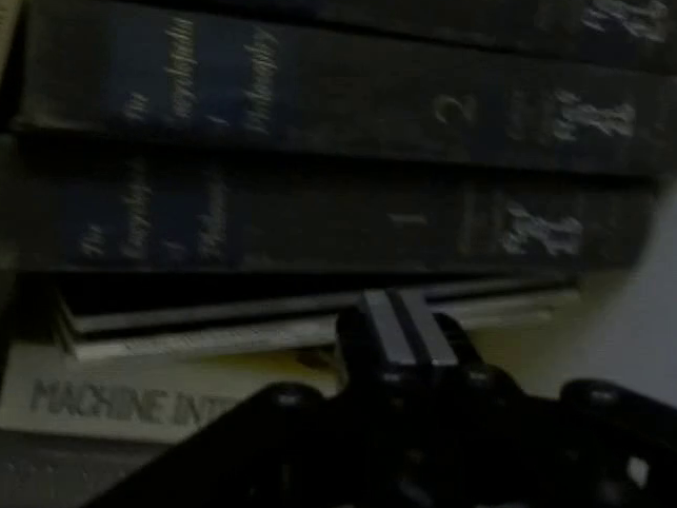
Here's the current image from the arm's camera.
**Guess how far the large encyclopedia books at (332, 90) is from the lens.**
approx. 10.2 inches

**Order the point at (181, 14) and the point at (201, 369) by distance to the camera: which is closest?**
the point at (181, 14)

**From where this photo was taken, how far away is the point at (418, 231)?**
approx. 11.5 inches

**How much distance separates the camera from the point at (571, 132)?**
approx. 12.1 inches

